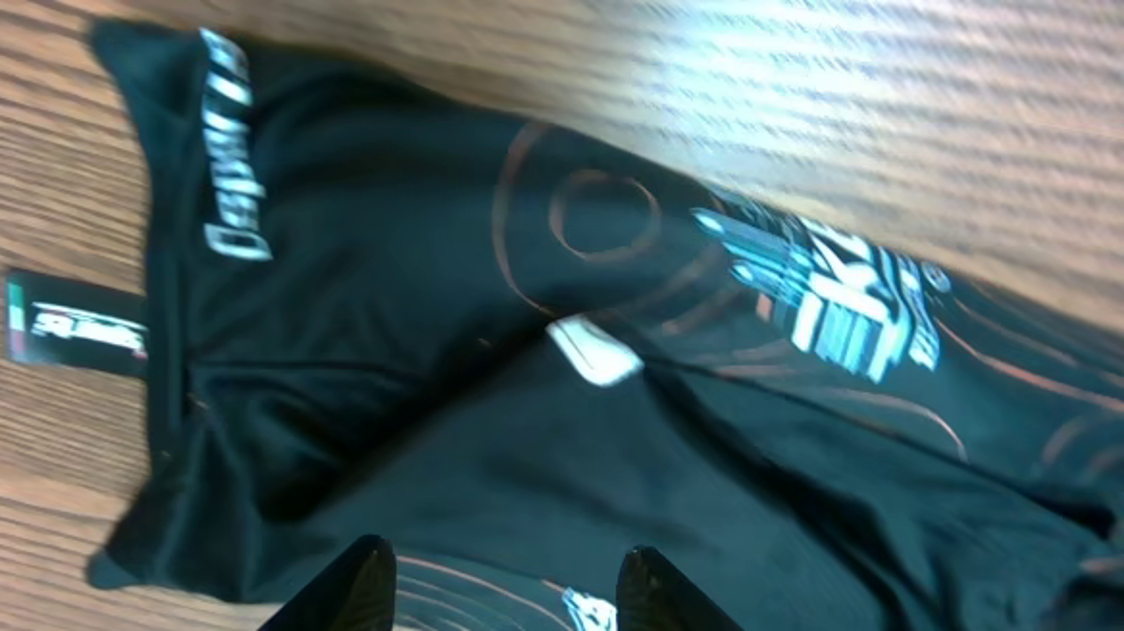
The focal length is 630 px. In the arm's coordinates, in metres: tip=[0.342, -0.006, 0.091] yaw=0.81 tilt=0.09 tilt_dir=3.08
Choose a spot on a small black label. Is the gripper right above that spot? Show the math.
Small black label: at (74, 320)
Going straight down, the gripper lands at: (526, 338)
Offset right in the picture ≈ -0.141 m
Offset up in the picture ≈ -0.001 m
Picture right, in the arm's axes = (cos(yaw), sin(yaw)) = (cos(0.81), sin(0.81)) = (0.689, 0.724)
Picture up, in the arm's axes = (-sin(yaw), cos(yaw)) = (-0.724, 0.689)
Move = offset right × picture right + offset up × picture up = -0.141 × (0.689, 0.724) + (-0.001) × (-0.724, 0.689) = (-0.096, -0.103) m
New position = tip + move = (0.342, -0.006) + (-0.096, -0.103) = (0.246, -0.109) m
Distance to move = √((-0.096)² + (-0.103)²) = 0.141 m
Lined up (within 0.02 m)? 0.141 ≥ 0.02, so no
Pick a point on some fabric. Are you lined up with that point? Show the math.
Fabric: at (847, 431)
Going straight down, the gripper lands at: (526, 338)
Offset right in the picture ≈ 0.098 m
Offset up in the picture ≈ -0.028 m
Picture right, in the arm's axes = (cos(yaw), sin(yaw)) = (cos(0.81), sin(0.81)) = (0.689, 0.724)
Picture up, in the arm's axes = (-sin(yaw), cos(yaw)) = (-0.724, 0.689)
Move = offset right × picture right + offset up × picture up = 0.098 × (0.689, 0.724) + (-0.028) × (-0.724, 0.689) = (0.088, 0.052) m
New position = tip + move = (0.342, -0.006) + (0.088, 0.052) = (0.430, 0.046) m
Distance to move = √(0.088² + 0.052²) = 0.102 m
Lined up (within 0.02 m)? 0.102 ≥ 0.02, so no
